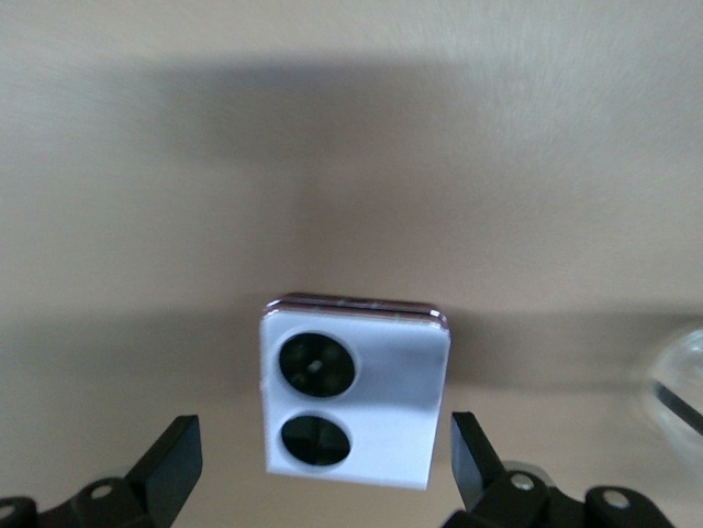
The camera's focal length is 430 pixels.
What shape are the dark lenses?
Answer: The dark lenses are round.
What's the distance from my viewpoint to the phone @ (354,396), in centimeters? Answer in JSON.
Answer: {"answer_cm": 18.3}
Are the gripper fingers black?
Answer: Yes, they are black.
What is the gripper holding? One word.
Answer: Nothing
